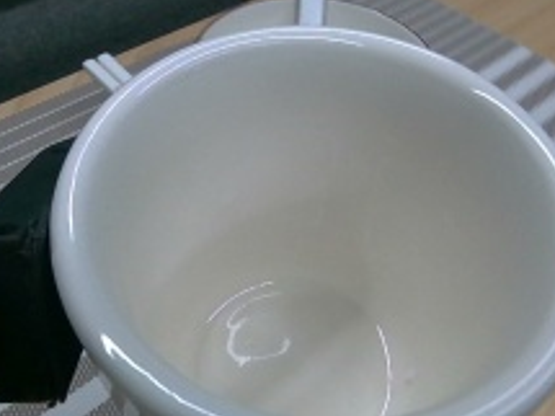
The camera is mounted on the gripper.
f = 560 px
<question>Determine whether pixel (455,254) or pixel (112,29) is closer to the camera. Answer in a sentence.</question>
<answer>Between pixel (112,29) and pixel (455,254), the nearer to the camera turns out to be pixel (455,254).</answer>
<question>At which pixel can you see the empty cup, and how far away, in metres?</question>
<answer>(323,257), 0.124 m</answer>
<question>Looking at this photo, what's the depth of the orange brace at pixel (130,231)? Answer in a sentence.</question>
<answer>I don't see the orange brace anywhere in the frame.</answer>
